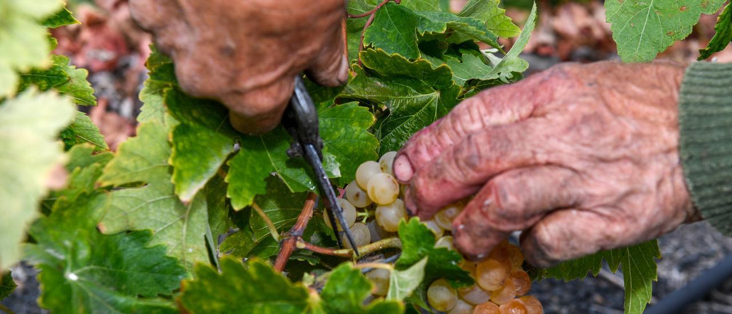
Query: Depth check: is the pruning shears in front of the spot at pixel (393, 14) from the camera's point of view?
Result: yes
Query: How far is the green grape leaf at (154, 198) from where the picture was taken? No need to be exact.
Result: about 0.49 m
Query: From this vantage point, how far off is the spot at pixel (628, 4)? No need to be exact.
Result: about 0.61 m
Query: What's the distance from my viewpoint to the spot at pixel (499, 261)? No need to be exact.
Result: about 0.49 m
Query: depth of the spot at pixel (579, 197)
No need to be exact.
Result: about 0.45 m
